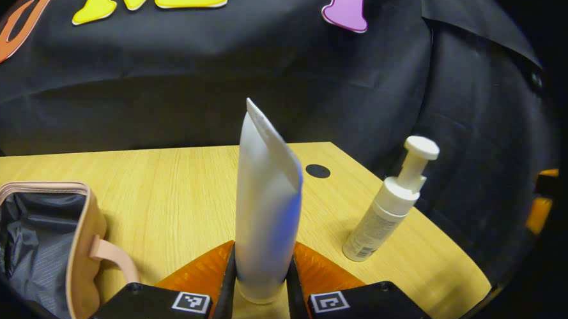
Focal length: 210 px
1. Is the spot at pixel x=381, y=150 nearer to the camera than the spot at pixel x=353, y=166, or the other way round?
The spot at pixel x=353, y=166 sits closer.
2. Report the depth value at the spot at pixel x=101, y=157.
It's 307 millimeters away.
3. How far away does the spot at pixel x=397, y=211 sit from the point where this was shot?
164 millimeters, roughly.
4. Which of the spot at pixel x=351, y=151 or the spot at pixel x=115, y=265 is the shorter distance from the camera?
Pretty sure it's the spot at pixel x=115, y=265.
5. Measure how far the spot at pixel x=351, y=151 and the spot at pixel x=101, y=157 are from each other.
Somewhere around 704 millimeters.
6. Give me the range from the camera to the spot at pixel x=281, y=248.
93 millimeters or so.
7. What's the as-the-crow-flies distance from the spot at pixel x=397, y=211 to the spot at pixel x=281, y=248?
They're about 130 millimeters apart.
